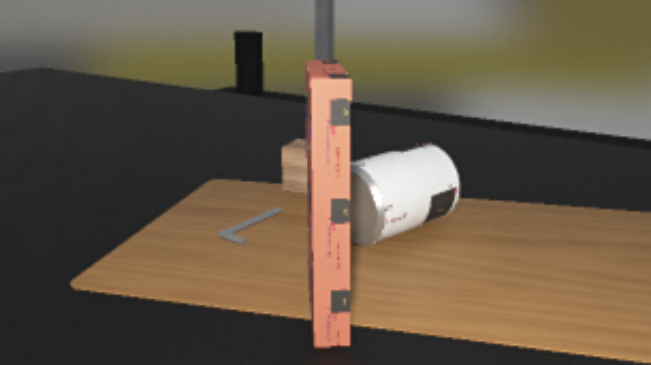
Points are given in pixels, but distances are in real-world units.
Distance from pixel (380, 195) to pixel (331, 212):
14.9 cm
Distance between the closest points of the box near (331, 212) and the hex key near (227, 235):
10.3 cm
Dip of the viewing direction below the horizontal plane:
19°
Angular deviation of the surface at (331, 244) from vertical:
0°
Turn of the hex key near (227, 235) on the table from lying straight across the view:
53°
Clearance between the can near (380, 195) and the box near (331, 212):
6.5 cm
